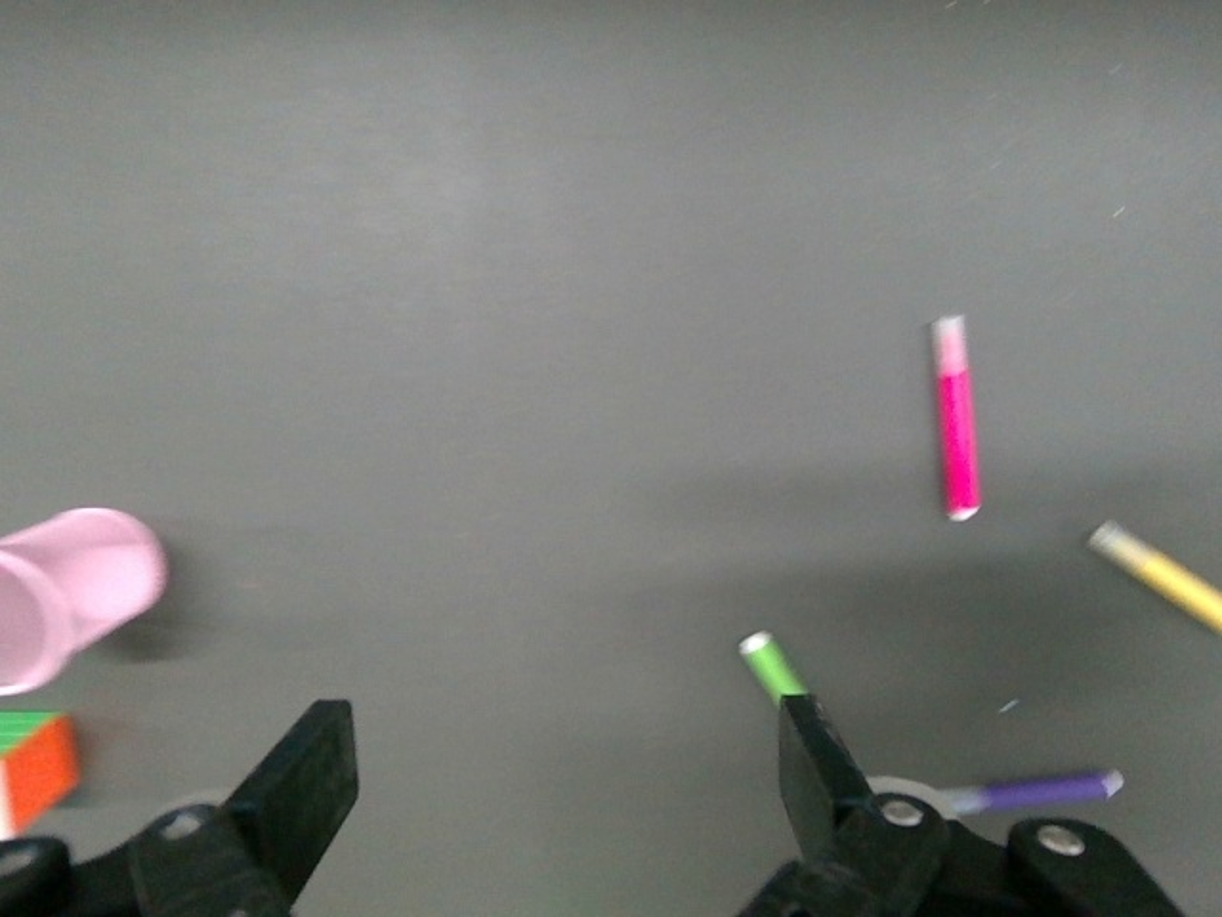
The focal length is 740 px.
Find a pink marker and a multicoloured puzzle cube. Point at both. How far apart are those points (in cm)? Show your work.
Pink marker: at (961, 467), depth ≈ 48.4 cm
Multicoloured puzzle cube: at (41, 774), depth ≈ 51.9 cm
Offset across the image ≈ 66.9 cm
Depth offset = 51.9 - 48.4 = 3.5 cm
Distance = √(offset across the image² + depth offset²) = √(66.9² + 3.5²) = 67.0 cm
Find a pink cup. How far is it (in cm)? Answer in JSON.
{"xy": [83, 572], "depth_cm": 45.2}
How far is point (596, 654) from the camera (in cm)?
52.3
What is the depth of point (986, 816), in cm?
54.5
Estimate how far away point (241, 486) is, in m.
0.50
